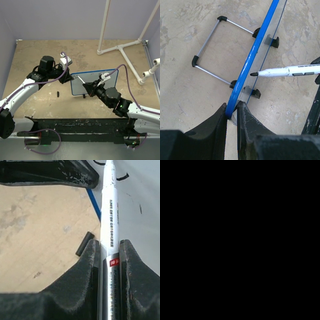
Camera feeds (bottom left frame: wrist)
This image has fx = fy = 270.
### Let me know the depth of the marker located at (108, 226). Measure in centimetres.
It's 14.3cm away.

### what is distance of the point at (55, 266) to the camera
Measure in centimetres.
About 43.6cm from the camera.

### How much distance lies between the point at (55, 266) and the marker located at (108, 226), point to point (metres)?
Roughly 0.301m.

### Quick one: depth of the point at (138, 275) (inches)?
It's 3.6in away.

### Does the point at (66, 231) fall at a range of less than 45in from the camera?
yes

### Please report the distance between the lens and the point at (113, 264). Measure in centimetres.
The depth is 11.9cm.

